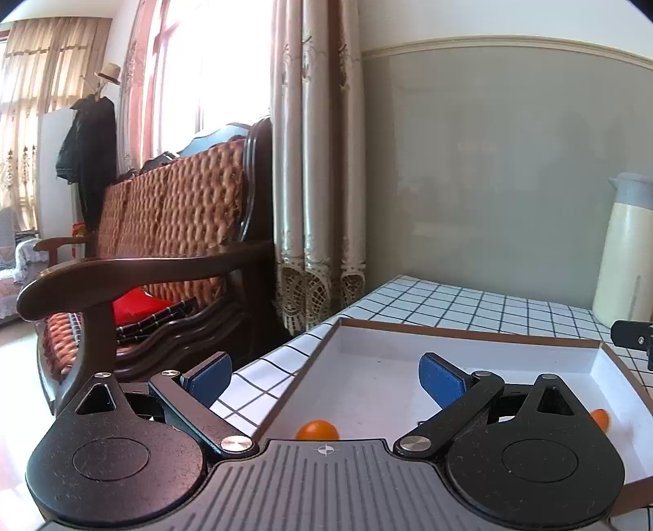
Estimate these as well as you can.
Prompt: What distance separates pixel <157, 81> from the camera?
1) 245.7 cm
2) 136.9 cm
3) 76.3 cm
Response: 2)

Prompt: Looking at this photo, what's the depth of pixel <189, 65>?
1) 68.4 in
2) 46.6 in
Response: 2)

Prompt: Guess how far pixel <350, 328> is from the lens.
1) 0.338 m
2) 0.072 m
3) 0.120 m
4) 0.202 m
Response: 1)

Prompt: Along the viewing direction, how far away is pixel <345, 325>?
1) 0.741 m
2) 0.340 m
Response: 2)

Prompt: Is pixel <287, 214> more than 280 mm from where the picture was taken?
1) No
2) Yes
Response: 2)

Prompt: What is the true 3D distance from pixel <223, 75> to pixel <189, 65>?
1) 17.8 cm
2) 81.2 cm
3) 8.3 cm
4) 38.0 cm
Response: 4)

